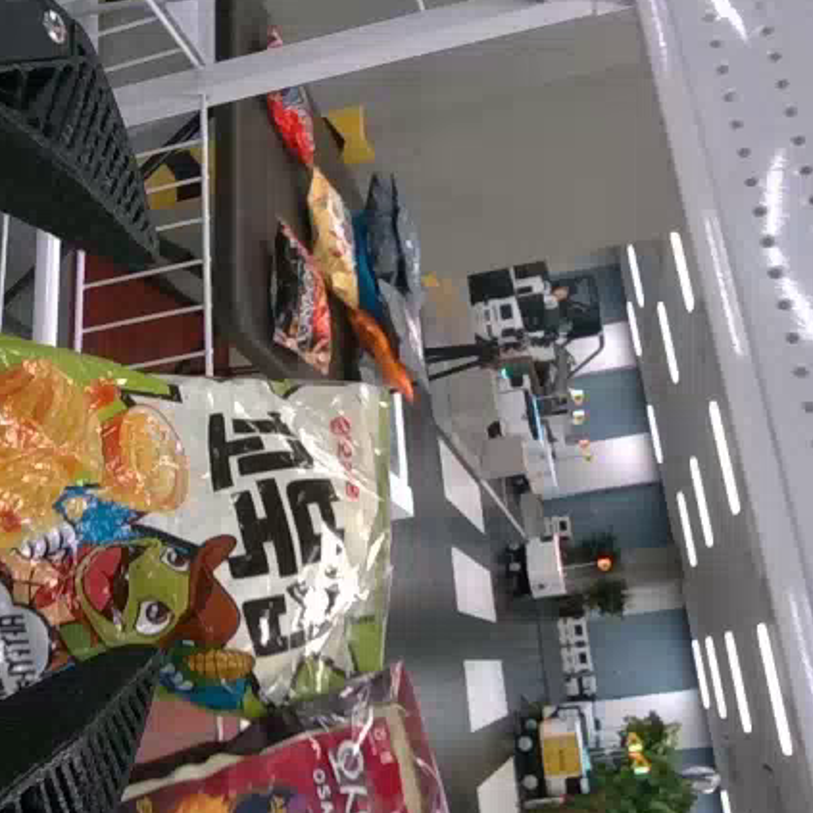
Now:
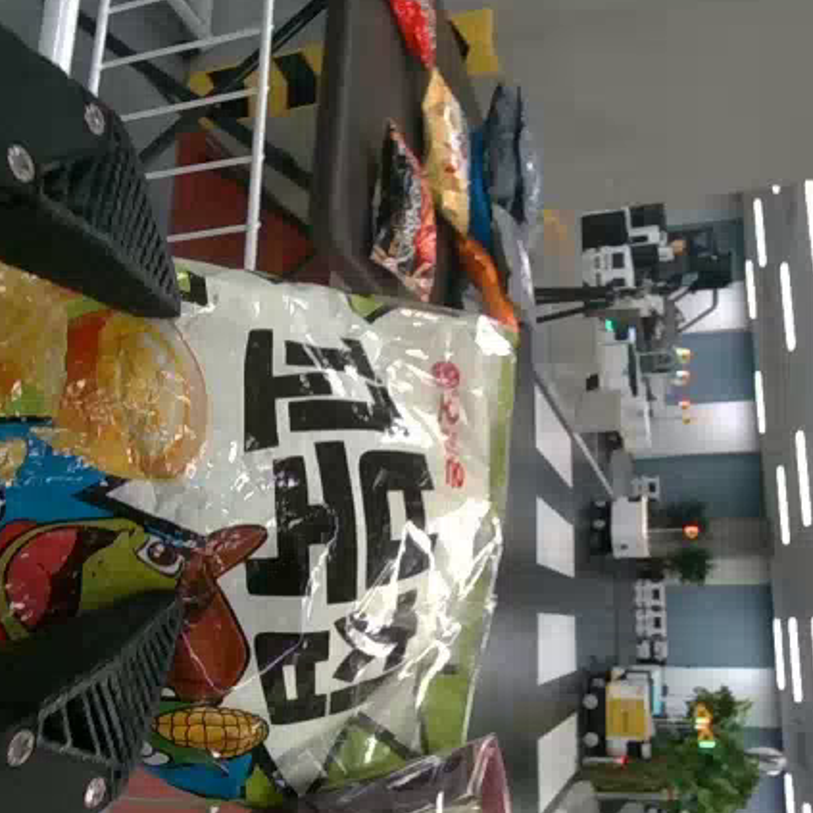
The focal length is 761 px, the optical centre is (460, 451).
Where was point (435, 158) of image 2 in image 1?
[322, 245]
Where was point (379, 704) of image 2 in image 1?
[322, 642]
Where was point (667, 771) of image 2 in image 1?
[607, 802]
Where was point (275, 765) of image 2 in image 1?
[260, 686]
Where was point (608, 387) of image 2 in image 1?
[509, 433]
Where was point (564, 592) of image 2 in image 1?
[488, 638]
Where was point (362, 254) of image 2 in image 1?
[266, 337]
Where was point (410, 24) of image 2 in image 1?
[290, 131]
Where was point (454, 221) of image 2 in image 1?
[345, 299]
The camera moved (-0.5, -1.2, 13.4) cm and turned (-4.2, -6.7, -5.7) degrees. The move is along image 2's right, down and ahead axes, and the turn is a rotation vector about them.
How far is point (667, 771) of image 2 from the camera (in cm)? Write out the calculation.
Match in image 1: (607, 802)
Lens distortion: small
Corrected for the turn = (607, 802) rotated by (4.2, 6.7, 5.7) degrees = (662, 762)
Parallax in y = 762 - 771 = -9 px, too small to triangulate
Depth ≈ 679.8 cm
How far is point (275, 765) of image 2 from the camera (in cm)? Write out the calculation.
Match in image 1: (260, 686)
Lens distortion: small
Corrected for the turn = (260, 686) rotated by (4.2, 6.7, 5.7) degrees = (337, 606)
Parallax in y = 606 - 765 = -159 px
Pixels from centre = 606 - 451 = 155 px
Depth = (focal length × move down - pixels from centre × move ahead) / parallax = (761 × (-1.2) - 155 × 13.4) / (-159) = (-913.2 - 2077) / (-159) = -2990.2 / (-159) = 18.8 cm
